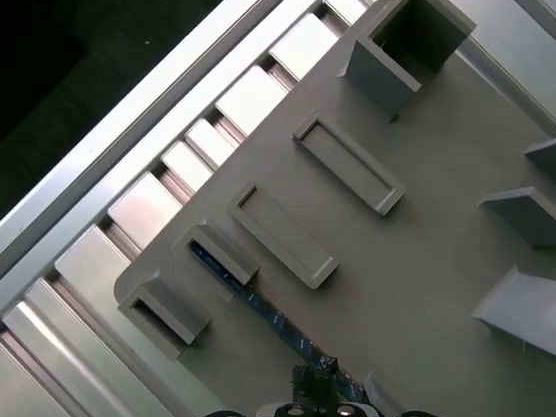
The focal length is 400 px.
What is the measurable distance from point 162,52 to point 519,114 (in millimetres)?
1032

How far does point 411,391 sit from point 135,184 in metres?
0.175

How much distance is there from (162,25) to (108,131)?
3.253 feet

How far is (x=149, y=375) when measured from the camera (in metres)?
0.203

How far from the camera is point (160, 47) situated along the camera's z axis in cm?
106.2

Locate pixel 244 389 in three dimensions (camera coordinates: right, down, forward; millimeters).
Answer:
(-17, 90, 195)

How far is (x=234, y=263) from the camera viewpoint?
0.174 m

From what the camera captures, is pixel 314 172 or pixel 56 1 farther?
pixel 56 1

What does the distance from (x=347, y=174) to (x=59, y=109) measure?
1098 millimetres

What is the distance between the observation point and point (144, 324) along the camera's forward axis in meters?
0.174

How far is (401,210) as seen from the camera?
195 millimetres

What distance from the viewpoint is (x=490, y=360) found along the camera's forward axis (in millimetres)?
191

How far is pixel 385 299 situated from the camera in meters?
0.193

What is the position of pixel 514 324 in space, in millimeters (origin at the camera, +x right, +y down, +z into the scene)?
(100, 49, 162)

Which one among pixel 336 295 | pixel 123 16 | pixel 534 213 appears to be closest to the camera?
pixel 534 213

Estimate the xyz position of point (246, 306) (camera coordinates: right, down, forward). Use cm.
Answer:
(-1.6, 4.9, 19.6)

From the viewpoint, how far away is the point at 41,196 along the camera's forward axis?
20.9cm

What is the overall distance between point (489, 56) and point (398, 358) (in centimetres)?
16.1

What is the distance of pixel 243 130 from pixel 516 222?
14.0 cm

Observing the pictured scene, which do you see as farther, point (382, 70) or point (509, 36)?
point (509, 36)

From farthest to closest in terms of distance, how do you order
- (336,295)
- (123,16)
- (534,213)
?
(123,16) → (336,295) → (534,213)

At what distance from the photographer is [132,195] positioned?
0.680 ft

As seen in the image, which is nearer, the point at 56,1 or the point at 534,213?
the point at 534,213
